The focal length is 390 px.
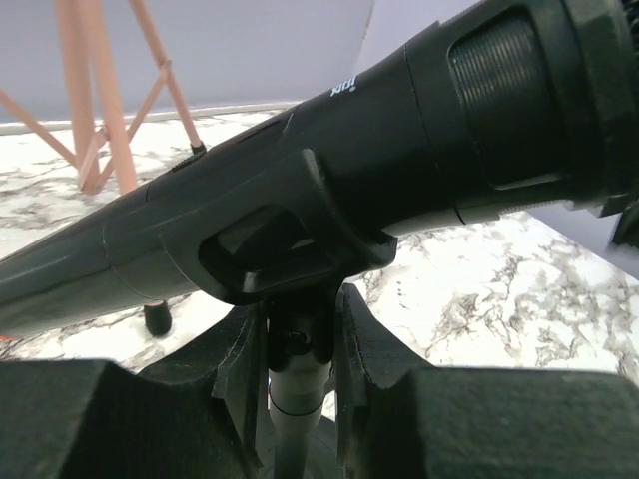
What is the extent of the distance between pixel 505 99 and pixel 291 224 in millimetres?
47

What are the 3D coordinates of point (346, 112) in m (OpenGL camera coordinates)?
(0.005, 0.026, -0.077)

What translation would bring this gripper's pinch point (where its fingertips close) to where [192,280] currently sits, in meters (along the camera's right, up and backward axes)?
(-0.026, 0.010, 0.051)

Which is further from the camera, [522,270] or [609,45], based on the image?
[522,270]

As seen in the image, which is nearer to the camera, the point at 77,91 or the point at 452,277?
the point at 77,91

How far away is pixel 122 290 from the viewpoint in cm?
11.5

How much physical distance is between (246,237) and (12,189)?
436 millimetres

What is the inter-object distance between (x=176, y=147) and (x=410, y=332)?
40.0 centimetres

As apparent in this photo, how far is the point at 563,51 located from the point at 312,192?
0.157ft

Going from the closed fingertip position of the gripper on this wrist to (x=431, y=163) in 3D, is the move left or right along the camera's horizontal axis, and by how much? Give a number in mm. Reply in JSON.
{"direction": "right", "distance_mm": 27}

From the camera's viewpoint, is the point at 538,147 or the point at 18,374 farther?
the point at 538,147

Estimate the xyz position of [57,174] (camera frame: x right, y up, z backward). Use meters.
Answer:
(-0.298, 0.079, -0.435)

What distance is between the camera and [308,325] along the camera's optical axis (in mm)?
100

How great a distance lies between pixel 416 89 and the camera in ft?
0.232

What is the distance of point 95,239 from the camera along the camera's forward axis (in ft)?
0.363

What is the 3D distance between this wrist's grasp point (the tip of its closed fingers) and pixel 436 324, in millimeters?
294

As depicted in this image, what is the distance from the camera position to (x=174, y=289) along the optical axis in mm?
109

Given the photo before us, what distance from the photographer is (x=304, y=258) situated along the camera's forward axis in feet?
0.302

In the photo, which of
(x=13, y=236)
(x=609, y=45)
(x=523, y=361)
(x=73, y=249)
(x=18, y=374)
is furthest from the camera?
(x=523, y=361)

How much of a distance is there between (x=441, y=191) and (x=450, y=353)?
0.344m

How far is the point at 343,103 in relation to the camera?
7.8cm

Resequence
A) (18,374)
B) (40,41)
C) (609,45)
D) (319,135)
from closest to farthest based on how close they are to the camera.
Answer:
(18,374) < (609,45) < (319,135) < (40,41)

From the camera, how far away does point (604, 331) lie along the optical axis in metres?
0.473

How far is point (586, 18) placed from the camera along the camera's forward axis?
0.059 meters

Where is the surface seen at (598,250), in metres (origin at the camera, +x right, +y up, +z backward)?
(0.450, -0.011, -0.632)

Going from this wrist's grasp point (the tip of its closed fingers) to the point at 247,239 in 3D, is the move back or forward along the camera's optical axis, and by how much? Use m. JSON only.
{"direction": "back", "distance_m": 0.058}

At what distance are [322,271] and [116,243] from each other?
0.193 feet
